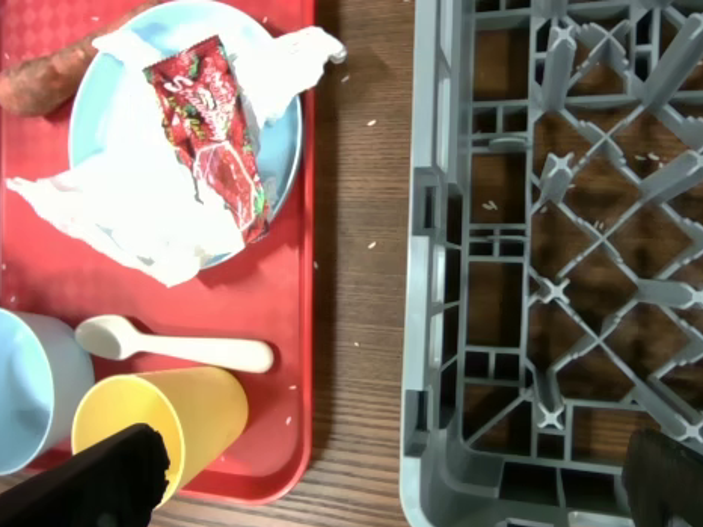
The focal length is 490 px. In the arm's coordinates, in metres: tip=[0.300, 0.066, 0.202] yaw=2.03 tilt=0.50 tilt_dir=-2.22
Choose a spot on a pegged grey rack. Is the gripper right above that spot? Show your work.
Pegged grey rack: at (638, 227)
Spot straight below the gripper: (474, 332)
Gap right in the image ≈ 0.092 m
Gap up in the image ≈ 0.063 m
Image right, in the arm's axes = (cos(yaw), sin(yaw)) = (cos(2.03), sin(2.03)) = (-0.443, 0.896)
Image up, in the arm's axes = (-sin(yaw), cos(yaw)) = (-0.896, -0.443)
Move = gap right × image right + gap up × image up = 0.092 × (-0.443, 0.896) + 0.063 × (-0.896, -0.443) = (-0.097, 0.055) m
New position = tip + move = (0.300, 0.066) + (-0.097, 0.055) = (0.203, 0.121) m
Length of the move = √((-0.097)² + 0.055²) = 0.112 m
Lined up (within 0.02 m)? 0.112 ≥ 0.02, so no
